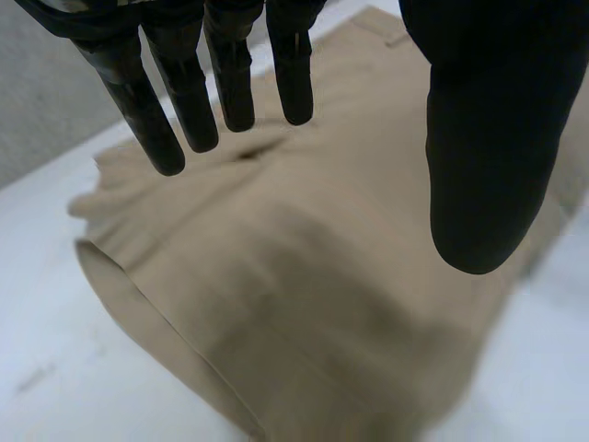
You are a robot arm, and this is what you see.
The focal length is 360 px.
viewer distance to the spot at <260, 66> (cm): 65.6
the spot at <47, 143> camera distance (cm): 66.8
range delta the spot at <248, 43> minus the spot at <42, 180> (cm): 20.0
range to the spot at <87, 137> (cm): 69.9
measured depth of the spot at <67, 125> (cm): 67.5
